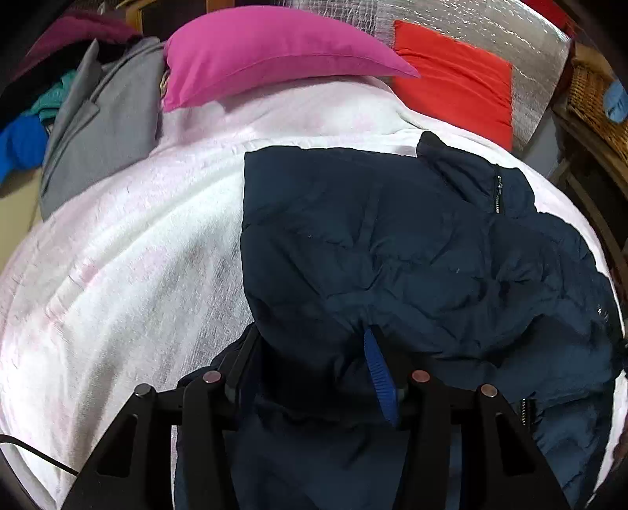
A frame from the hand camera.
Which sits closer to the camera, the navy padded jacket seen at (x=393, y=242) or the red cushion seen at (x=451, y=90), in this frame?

navy padded jacket

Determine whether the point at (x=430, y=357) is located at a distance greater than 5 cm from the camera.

yes

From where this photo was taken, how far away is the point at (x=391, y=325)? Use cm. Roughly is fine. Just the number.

12

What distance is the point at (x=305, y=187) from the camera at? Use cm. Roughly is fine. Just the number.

16

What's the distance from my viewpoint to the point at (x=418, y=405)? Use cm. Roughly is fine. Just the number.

6

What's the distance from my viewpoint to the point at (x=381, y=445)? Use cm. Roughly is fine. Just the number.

10

